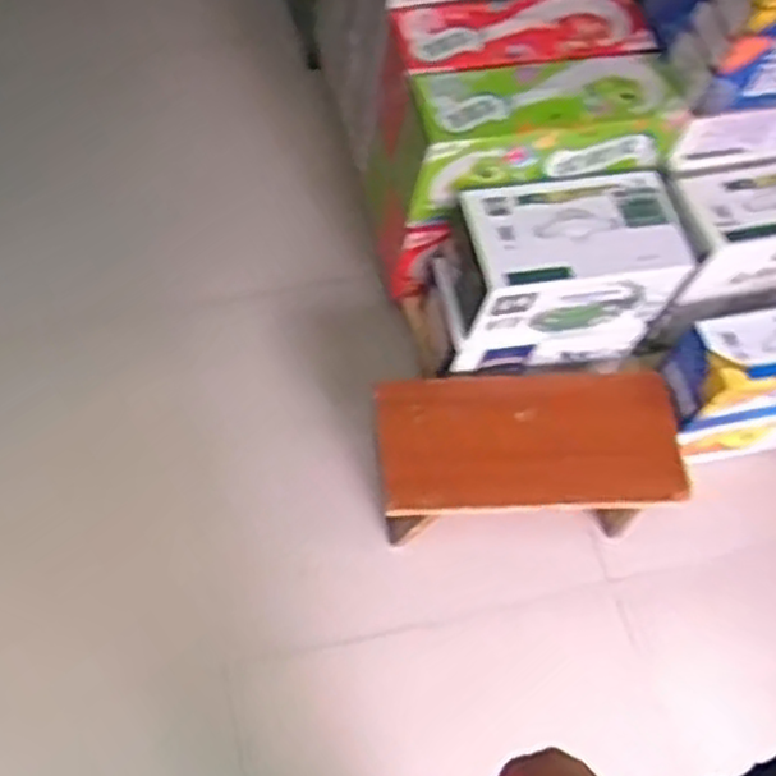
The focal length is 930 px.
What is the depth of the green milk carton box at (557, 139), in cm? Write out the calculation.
Opposite edges: (392, 172), (680, 98)
Real size ≈ 41.7 cm
Apparent size = sqrt((680 - 392)^2 + (172 - 98)^2) = 297 px
Depth = focal length * real size / apparent size = 930 * 41.7 / 297 = 130.6 cm
